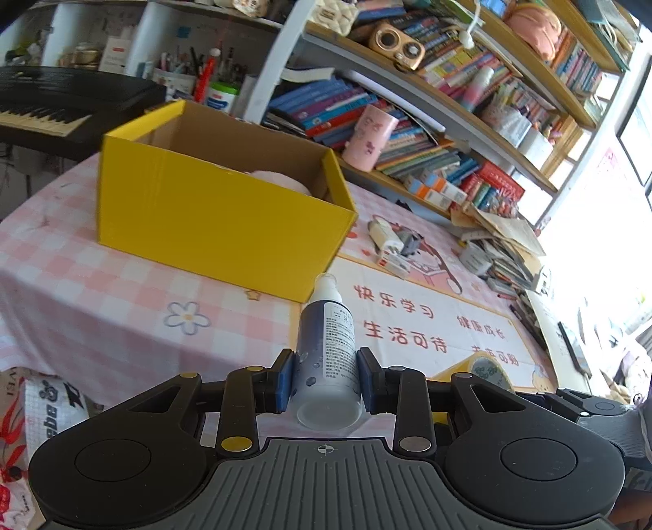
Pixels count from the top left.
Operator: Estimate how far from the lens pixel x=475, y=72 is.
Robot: 626 millimetres
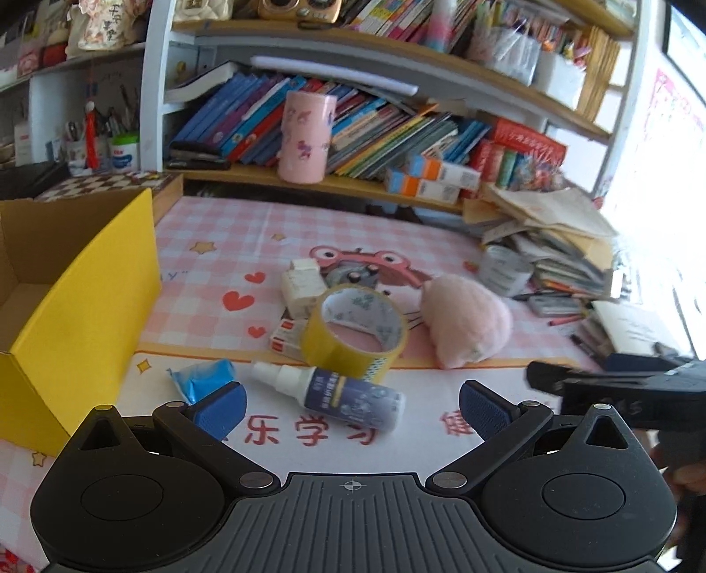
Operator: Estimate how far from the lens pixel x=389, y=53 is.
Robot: 487 millimetres
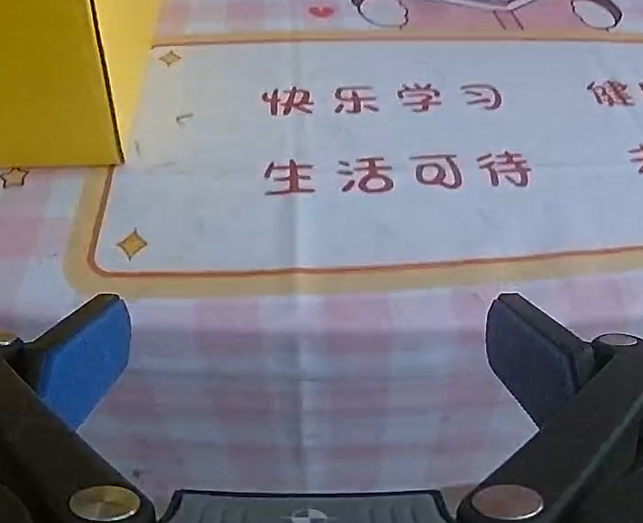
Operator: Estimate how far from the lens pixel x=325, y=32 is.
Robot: 426 millimetres
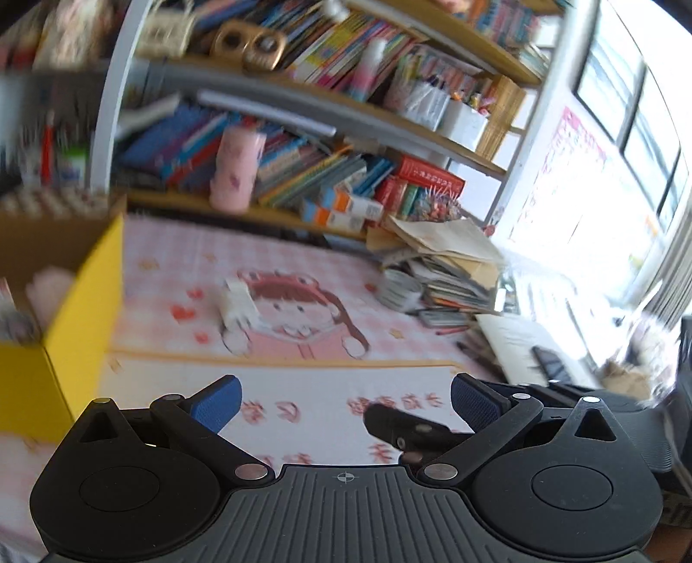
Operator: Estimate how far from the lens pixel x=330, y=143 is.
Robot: 684 millimetres
